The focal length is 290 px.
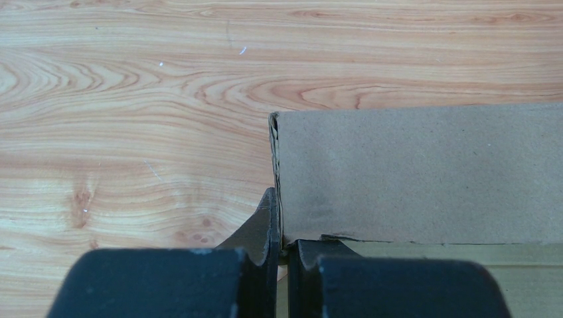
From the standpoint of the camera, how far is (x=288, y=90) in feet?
0.677

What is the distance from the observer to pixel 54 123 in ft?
0.706

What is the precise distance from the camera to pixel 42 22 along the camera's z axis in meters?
0.239

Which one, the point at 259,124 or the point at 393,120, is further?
the point at 259,124

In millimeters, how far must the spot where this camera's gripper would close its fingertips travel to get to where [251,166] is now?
53

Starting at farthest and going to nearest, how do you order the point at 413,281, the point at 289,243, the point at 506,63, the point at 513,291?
the point at 506,63
the point at 513,291
the point at 289,243
the point at 413,281

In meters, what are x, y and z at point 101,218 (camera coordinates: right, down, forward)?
(-0.127, 0.039, 0.195)

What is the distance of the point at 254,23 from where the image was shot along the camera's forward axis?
222 millimetres

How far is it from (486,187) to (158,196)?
0.615 ft

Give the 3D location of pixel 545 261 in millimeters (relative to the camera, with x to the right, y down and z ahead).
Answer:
(152, 59, 167)

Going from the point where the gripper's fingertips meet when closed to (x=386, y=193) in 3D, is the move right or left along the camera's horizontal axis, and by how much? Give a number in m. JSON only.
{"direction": "right", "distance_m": 0.041}

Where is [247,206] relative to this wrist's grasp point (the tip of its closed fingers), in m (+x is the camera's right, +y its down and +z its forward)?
(-0.024, 0.012, 0.040)

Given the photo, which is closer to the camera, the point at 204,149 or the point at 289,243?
the point at 289,243

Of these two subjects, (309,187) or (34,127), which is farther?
(34,127)

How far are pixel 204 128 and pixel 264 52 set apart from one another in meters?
0.073

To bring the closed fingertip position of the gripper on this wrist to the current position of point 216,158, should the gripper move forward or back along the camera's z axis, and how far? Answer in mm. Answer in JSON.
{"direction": "forward", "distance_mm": 49}

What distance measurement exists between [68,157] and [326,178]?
19.9 cm

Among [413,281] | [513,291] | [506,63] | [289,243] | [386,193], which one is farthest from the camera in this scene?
[506,63]

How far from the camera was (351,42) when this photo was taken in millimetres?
212

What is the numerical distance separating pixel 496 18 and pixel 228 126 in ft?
0.687

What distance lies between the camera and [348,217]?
110 mm

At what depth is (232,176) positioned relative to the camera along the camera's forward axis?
195 millimetres

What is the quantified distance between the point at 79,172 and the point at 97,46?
0.104 m

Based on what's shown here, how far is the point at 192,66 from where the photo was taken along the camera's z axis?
21.7cm

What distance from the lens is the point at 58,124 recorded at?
0.705 feet

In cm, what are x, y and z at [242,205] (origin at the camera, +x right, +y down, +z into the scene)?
(-2.9, 2.9, 19.0)
